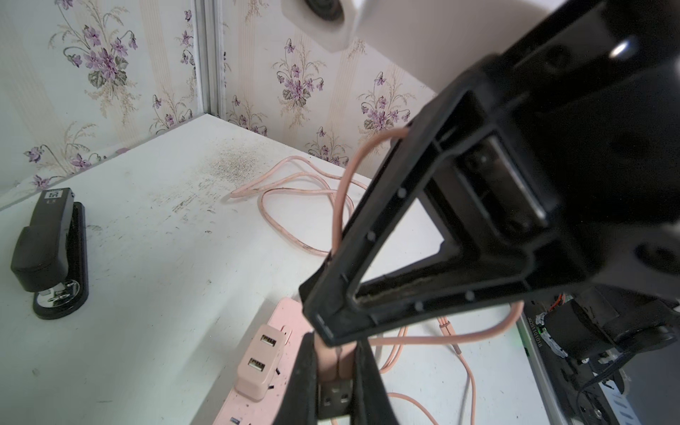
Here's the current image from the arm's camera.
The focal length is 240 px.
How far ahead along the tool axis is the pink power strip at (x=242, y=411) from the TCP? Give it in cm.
about 4.3 centimetres
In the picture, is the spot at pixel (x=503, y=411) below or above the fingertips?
below
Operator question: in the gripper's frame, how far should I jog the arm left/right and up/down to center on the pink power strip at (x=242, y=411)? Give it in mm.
left: 78 millimetres / down: 140 millimetres
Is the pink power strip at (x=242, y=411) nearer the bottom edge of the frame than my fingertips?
yes
